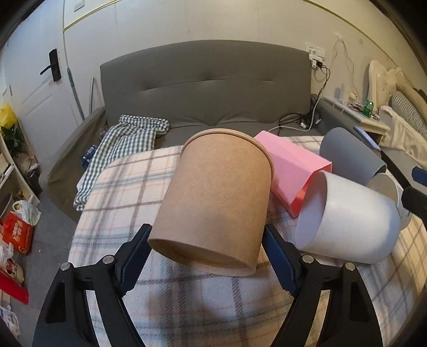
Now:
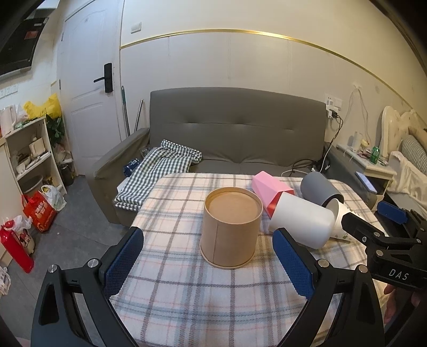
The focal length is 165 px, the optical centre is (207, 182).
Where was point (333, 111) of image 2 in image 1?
[317, 61]
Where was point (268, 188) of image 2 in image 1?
[288, 163]
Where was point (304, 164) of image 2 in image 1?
[291, 118]
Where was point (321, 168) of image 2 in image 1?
[311, 123]
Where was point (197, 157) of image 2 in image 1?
[163, 127]
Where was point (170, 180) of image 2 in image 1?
[115, 170]
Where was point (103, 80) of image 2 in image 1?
[49, 69]
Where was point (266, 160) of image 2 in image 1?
[246, 118]
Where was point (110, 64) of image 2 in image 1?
[55, 50]
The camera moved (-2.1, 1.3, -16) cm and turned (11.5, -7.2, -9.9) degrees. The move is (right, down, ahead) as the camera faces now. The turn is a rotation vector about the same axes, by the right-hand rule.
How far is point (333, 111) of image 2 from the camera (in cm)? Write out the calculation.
Same point in image 1: (317, 61)
Lens distortion: too large to triangulate
Depth by eye ≈ 78.8 cm
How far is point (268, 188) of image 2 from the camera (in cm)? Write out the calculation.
Same point in image 1: (288, 163)
Lens distortion: too large to triangulate
Depth by eye ≈ 28.9 cm
